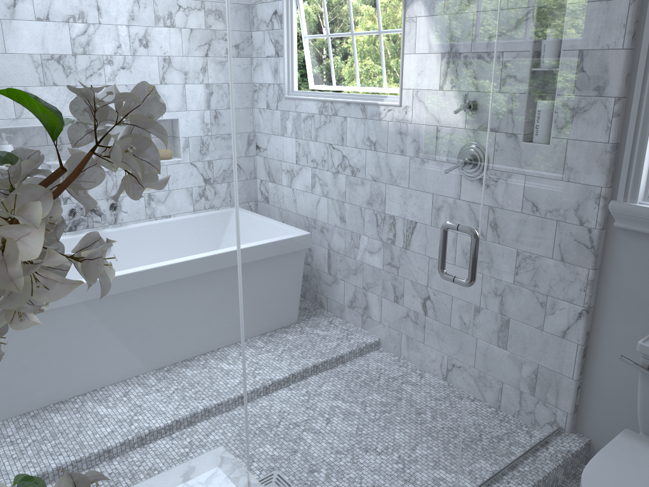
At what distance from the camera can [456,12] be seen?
4.59m

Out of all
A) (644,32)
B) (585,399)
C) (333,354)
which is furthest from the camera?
(333,354)

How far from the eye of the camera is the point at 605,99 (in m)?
4.49

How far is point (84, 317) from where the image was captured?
384cm

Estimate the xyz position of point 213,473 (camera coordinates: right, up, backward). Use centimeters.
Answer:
(-21, -43, -104)

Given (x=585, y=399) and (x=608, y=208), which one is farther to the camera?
(x=585, y=399)

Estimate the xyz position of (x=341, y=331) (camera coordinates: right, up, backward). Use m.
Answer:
(0.12, -0.64, -4.08)

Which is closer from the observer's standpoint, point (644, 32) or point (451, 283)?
point (644, 32)

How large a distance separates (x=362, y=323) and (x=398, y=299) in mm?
331

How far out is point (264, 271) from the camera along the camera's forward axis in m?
4.20

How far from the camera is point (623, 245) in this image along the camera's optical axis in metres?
2.11

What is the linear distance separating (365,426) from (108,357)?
1789mm

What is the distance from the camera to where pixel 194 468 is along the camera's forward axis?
1053mm

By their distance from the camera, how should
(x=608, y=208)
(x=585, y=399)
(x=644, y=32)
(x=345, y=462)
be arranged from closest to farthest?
(x=644, y=32) → (x=608, y=208) → (x=585, y=399) → (x=345, y=462)

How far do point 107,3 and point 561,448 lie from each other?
4955 mm

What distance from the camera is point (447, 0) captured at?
4.63 m

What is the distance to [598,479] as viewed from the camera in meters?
1.63

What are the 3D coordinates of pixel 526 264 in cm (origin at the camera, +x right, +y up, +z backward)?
(146, -15, -405)

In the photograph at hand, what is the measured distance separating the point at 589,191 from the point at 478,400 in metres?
1.84

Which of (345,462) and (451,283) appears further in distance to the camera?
(451,283)

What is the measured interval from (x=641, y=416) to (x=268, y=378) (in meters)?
2.21

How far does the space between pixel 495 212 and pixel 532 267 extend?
48cm

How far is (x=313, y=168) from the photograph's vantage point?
477 centimetres
